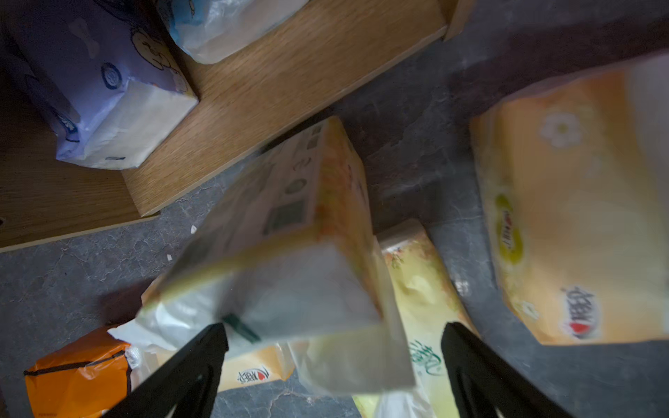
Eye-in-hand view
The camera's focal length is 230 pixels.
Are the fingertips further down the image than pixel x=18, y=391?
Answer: no
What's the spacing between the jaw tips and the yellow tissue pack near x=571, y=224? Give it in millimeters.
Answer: about 121mm
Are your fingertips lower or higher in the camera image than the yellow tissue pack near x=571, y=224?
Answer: lower
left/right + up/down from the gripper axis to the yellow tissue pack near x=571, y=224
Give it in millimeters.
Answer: 112mm to the right; 31mm up
